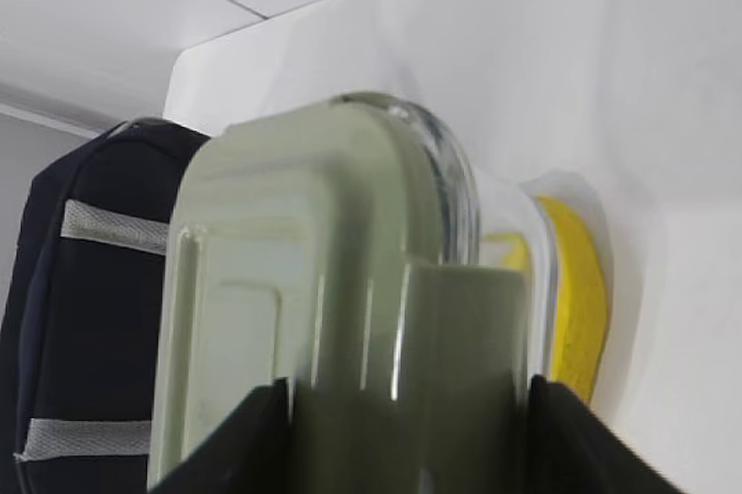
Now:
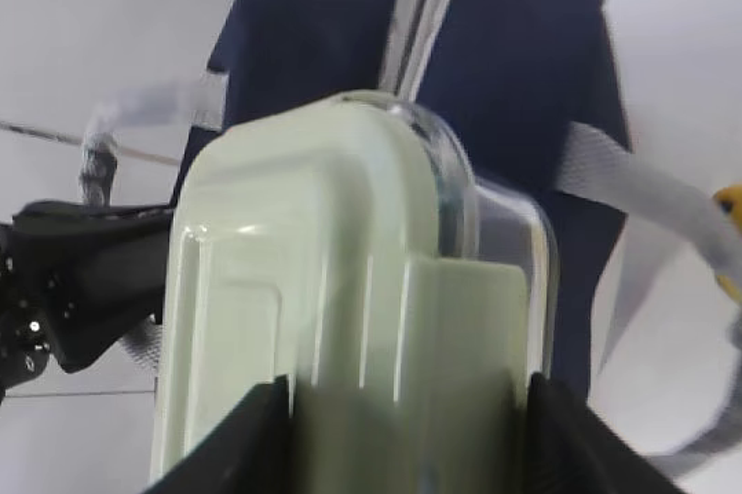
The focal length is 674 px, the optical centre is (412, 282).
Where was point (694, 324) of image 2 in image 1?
hidden
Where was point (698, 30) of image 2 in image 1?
hidden
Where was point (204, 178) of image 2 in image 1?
moved
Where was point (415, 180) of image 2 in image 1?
moved
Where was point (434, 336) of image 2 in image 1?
moved
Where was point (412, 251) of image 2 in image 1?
moved
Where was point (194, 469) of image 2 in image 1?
on the gripper
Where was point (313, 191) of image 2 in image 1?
moved
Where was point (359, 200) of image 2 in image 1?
moved
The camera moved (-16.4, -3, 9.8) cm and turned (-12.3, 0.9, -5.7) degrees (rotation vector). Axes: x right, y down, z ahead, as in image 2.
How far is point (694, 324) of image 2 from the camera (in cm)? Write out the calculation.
In image 1: hidden, so can't triangulate
Depth ≈ 36.8 cm
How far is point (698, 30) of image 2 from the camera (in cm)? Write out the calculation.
In image 1: hidden, so can't triangulate
Depth ≈ 38.0 cm
